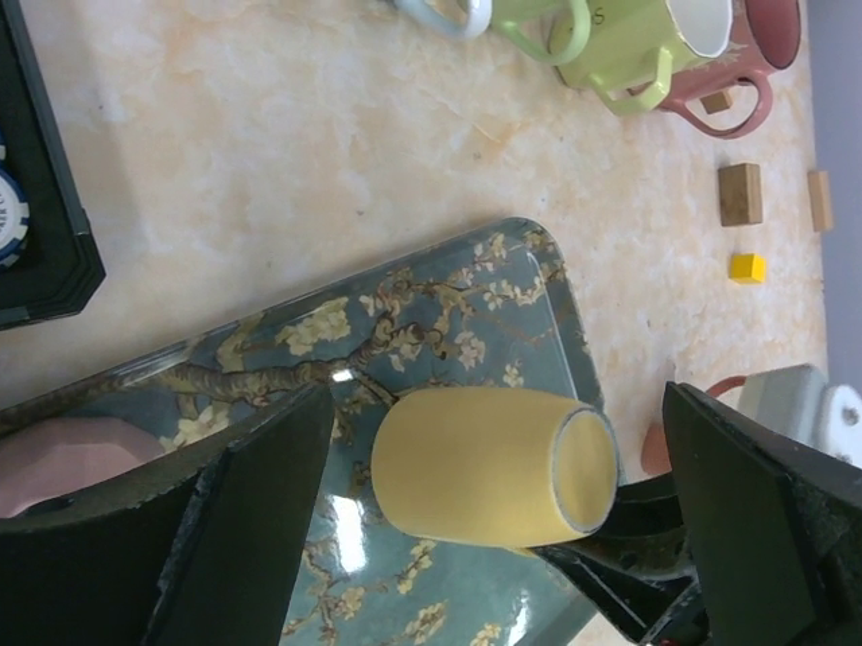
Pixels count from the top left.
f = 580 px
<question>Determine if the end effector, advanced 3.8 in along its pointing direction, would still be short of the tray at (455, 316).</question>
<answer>Yes.</answer>
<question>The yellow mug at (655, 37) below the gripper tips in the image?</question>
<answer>No.</answer>
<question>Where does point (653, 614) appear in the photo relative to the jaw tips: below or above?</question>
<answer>Below.</answer>
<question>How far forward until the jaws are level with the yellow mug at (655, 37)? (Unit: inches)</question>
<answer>11.8</answer>
